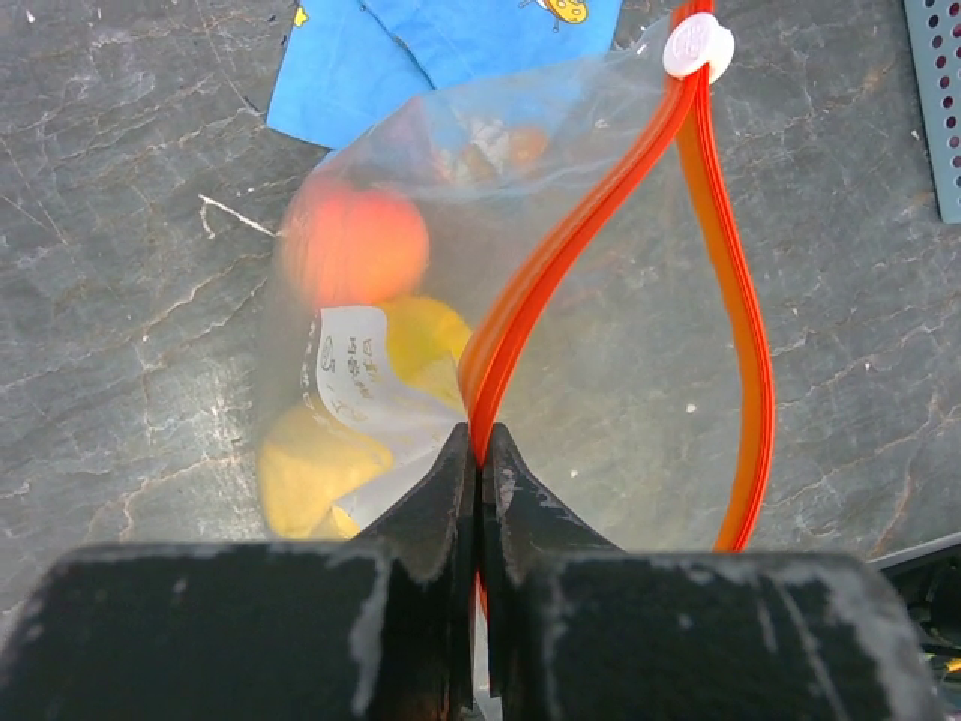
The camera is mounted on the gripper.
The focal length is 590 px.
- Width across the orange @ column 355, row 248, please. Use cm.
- 8.6 cm
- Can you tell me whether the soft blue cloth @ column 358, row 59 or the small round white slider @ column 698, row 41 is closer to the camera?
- the small round white slider
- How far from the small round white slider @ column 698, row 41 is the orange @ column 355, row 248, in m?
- 0.232 m
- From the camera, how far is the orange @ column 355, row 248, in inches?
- 13.1 in
